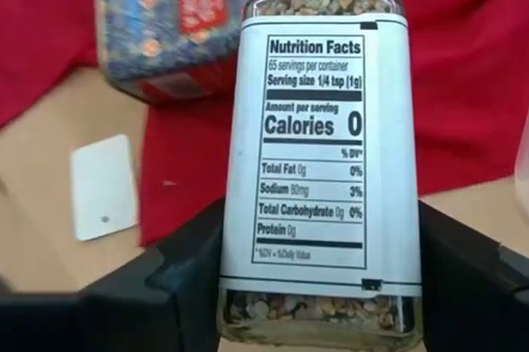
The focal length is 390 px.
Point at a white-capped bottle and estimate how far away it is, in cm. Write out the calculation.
Pixel: (318, 147)
Opposite edges: (231, 141), (413, 141)
Span in pixels = 413 - 231 = 182 px
Physical span ≈ 4.2 cm
Depth = focal length * physical span / span in pixels = 390 * 4.2 / 182 = 9.0 cm
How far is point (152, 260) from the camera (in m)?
0.067
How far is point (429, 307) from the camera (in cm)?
8.3
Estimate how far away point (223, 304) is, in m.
0.080
